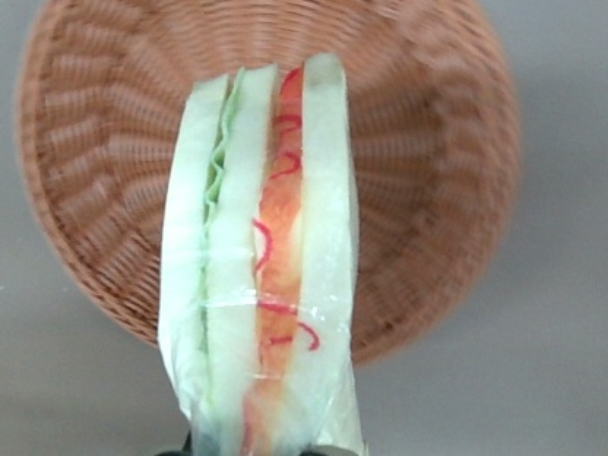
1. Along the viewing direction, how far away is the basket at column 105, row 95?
It's roughly 36.4 centimeters from the lens.
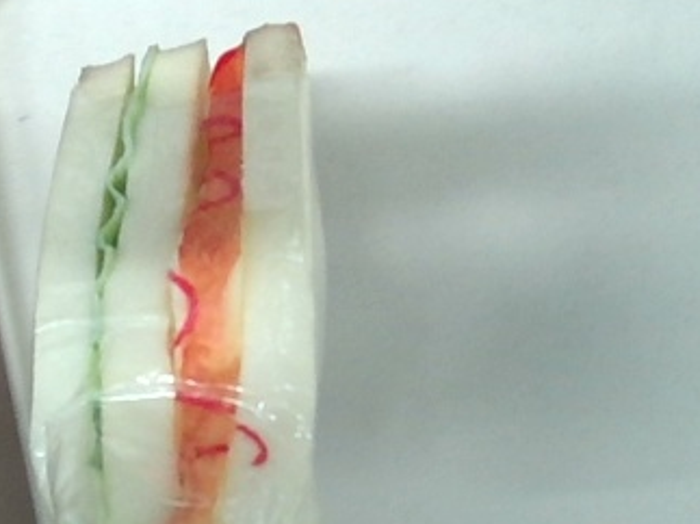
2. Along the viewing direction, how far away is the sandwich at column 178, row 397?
It's roughly 12.5 centimeters from the lens.
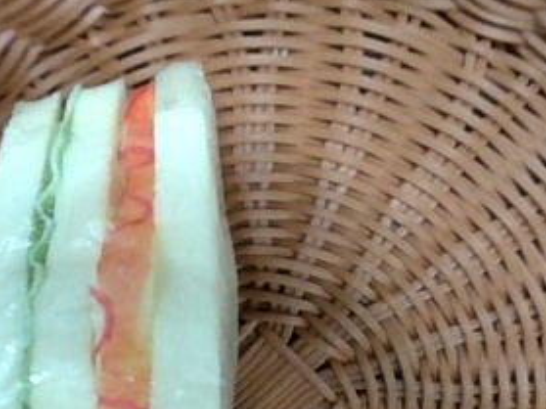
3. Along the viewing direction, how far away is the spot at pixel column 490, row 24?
It's roughly 20.5 centimeters from the lens.
